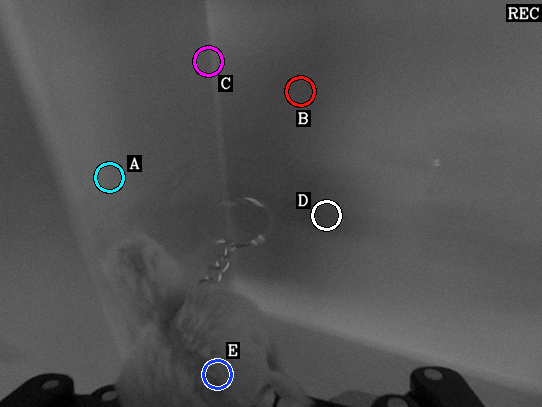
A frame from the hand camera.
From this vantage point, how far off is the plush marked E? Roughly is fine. 0.10 m
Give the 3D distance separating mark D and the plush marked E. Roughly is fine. 0.15 m
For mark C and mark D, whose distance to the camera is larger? Mark D
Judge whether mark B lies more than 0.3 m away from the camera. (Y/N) N
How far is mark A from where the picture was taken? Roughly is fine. 0.16 m
